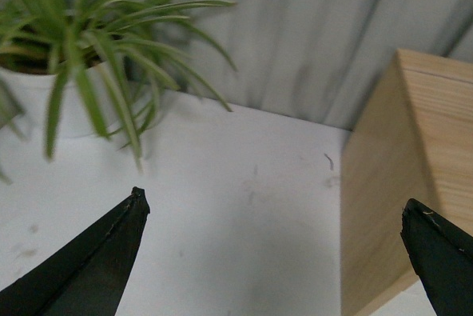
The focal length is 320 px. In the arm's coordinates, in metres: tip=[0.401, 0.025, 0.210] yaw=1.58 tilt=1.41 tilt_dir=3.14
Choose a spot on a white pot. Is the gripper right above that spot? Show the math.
White pot: at (30, 90)
Going straight down, the gripper lands: below the image
Offset right in the image ≈ -0.256 m
Offset up in the image ≈ 0.276 m
Image right, in the arm's axes = (cos(yaw), sin(yaw)) = (cos(1.58), sin(1.58)) = (-0.009, 1.000)
Image up, in the arm's axes = (-sin(yaw), cos(yaw)) = (-1.000, -0.009)
Move = offset right × image right + offset up × image up = -0.256 × (-0.009, 1.000) + 0.276 × (-1.000, -0.009) = (-0.274, -0.258) m
Goal = tip + move = (0.401, 0.025) + (-0.274, -0.258) = (0.127, -0.233) m
Distance to move = √((-0.274)² + (-0.258)²) = 0.376 m
Lined up (within 0.02 m)? 0.376 ≥ 0.02, so no
